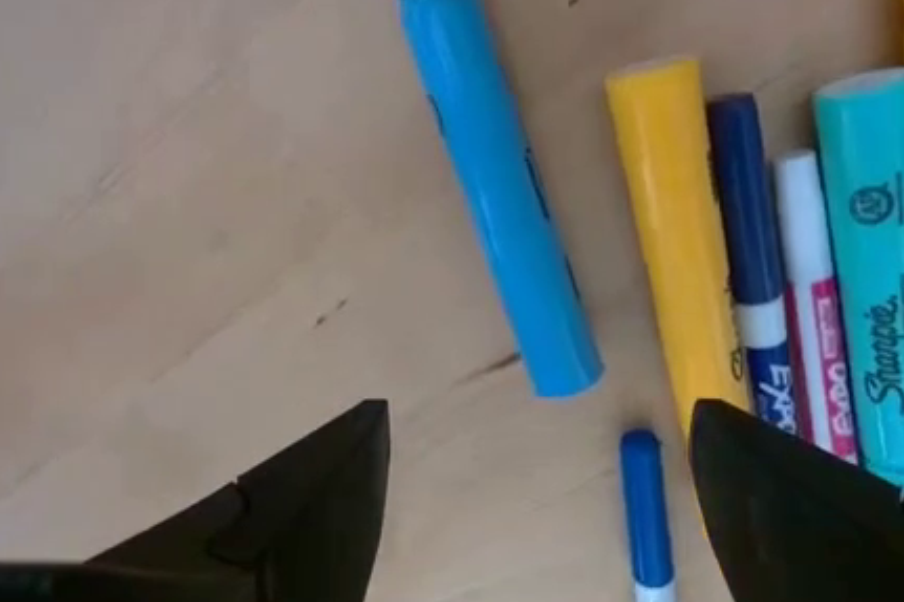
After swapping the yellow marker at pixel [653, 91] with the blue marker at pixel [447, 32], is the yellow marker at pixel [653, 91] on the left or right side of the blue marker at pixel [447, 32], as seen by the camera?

left

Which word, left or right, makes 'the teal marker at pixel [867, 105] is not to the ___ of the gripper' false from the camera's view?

right

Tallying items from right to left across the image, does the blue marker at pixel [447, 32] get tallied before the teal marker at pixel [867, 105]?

no

